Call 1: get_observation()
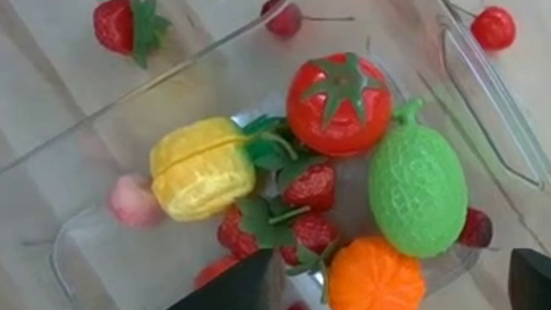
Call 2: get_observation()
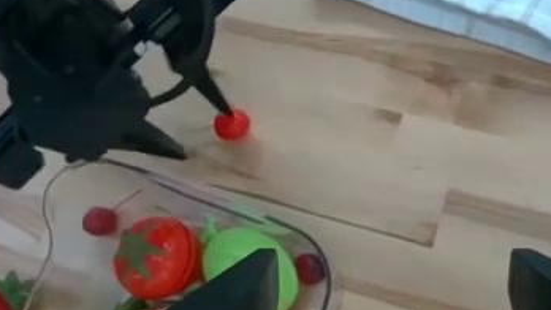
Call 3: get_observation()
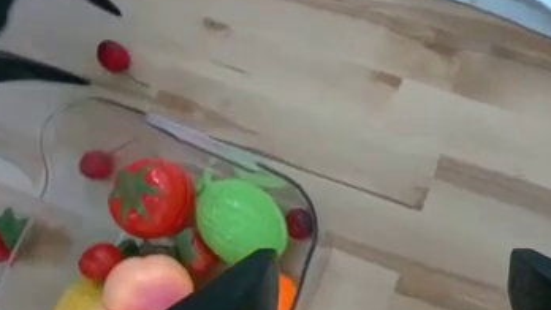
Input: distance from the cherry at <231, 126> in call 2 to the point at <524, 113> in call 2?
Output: 207 mm.
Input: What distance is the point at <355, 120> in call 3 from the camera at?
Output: 370 mm.
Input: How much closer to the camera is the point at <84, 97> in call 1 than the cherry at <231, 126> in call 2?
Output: 52 mm.
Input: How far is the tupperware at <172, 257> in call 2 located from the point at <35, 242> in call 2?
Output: 146 mm.
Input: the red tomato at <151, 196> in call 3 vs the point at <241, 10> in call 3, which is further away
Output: The point at <241, 10> in call 3.
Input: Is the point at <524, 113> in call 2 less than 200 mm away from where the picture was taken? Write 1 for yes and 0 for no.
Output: 0
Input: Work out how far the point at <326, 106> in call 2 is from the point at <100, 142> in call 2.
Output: 168 mm.
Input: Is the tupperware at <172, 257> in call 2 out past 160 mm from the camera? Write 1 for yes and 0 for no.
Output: 1
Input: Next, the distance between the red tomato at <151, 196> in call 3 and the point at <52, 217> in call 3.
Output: 120 mm.
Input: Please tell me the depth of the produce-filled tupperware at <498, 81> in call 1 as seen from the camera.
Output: 289 mm.
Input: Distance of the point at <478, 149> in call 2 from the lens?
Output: 342 mm.
